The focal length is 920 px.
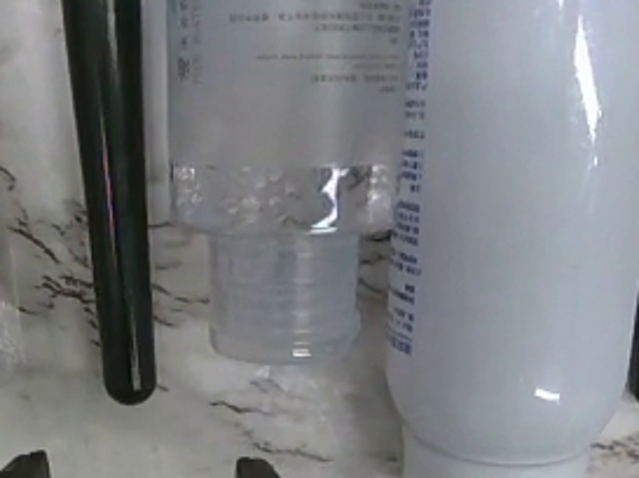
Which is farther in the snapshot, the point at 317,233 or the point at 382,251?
the point at 382,251

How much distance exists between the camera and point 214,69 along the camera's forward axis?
150 millimetres

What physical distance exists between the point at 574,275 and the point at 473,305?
0.017 metres

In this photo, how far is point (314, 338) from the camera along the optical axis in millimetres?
161

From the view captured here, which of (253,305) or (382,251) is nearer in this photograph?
(253,305)

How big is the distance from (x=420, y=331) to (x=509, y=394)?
19 mm

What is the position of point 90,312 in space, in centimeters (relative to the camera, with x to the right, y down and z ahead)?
(-4.7, 1.5, 18.5)

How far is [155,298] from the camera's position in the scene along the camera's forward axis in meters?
0.187

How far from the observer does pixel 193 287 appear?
0.619ft

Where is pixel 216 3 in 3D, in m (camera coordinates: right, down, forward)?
(-0.017, -0.036, 0.148)

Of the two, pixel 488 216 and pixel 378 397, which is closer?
pixel 488 216

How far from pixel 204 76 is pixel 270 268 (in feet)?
0.110

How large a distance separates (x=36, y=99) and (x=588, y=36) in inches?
3.84

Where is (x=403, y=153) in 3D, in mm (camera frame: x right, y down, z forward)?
(14, -14, 161)

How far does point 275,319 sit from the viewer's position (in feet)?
0.525

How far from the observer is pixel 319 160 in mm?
153

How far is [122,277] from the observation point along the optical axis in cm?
17.2

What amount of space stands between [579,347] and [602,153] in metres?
0.033

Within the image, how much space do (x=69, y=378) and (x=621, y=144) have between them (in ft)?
0.368

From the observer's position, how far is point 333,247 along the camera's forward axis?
0.160 m

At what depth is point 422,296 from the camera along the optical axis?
0.543 ft
